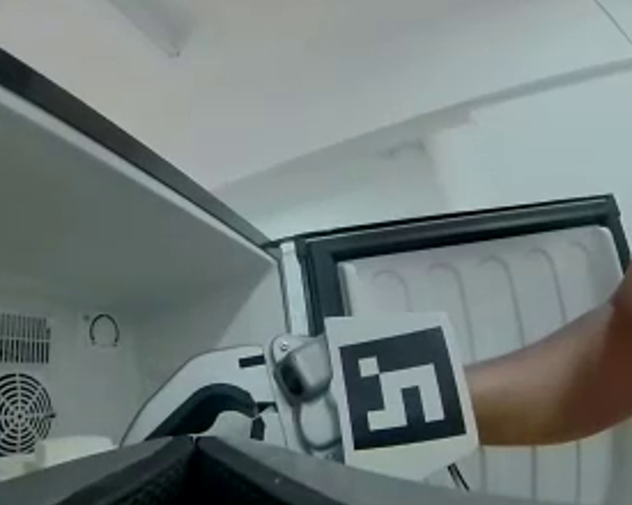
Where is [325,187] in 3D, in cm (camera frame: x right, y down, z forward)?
(8.6, -54.6, 298.0)

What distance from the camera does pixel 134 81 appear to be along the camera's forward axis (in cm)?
302.4

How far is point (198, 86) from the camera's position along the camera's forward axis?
2802 mm

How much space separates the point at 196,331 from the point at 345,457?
342 mm

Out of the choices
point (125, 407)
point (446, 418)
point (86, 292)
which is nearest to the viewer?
point (446, 418)

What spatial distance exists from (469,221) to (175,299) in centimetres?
39.7

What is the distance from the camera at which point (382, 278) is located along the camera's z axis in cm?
44.6

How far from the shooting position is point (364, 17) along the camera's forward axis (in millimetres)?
2491

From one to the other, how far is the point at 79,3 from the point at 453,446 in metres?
3.700

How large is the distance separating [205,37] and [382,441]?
3.582 metres

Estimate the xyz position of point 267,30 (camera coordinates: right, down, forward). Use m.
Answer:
(-0.300, -1.884, 2.714)

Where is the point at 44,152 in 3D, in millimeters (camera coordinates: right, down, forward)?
(-146, -61, 150)

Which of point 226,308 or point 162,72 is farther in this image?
point 162,72

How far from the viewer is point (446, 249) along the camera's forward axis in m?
0.458

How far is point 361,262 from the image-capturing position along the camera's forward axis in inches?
17.59

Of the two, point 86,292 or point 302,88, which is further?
point 302,88

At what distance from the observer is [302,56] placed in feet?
8.458

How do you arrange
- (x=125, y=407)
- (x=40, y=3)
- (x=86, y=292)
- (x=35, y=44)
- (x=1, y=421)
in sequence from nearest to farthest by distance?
1. (x=1, y=421)
2. (x=86, y=292)
3. (x=125, y=407)
4. (x=40, y=3)
5. (x=35, y=44)

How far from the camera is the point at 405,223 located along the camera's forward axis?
0.457 m

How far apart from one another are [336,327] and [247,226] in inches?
9.15

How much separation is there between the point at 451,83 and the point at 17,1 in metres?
3.531

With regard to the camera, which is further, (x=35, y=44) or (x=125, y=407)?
(x=35, y=44)

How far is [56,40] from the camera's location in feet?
8.008
